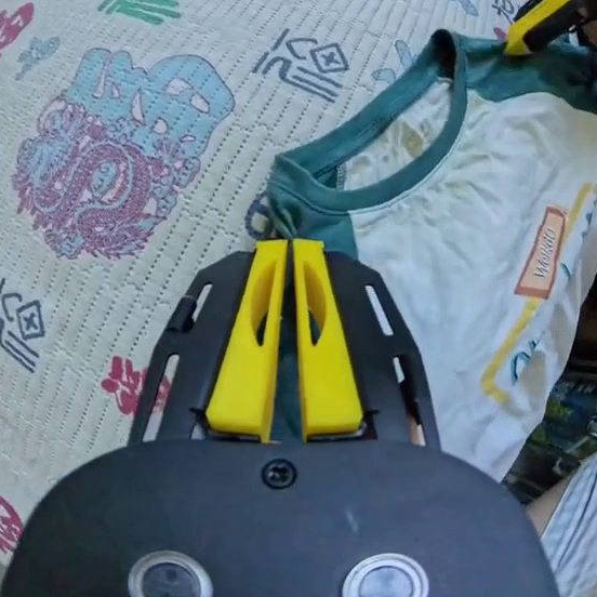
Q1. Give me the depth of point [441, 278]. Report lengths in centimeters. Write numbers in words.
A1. Twenty-two centimetres

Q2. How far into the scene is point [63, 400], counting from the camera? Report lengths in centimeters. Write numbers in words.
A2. Twenty centimetres

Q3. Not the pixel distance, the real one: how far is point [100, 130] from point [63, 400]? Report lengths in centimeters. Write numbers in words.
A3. Twenty-two centimetres

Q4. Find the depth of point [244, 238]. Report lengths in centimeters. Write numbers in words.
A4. Twenty-one centimetres

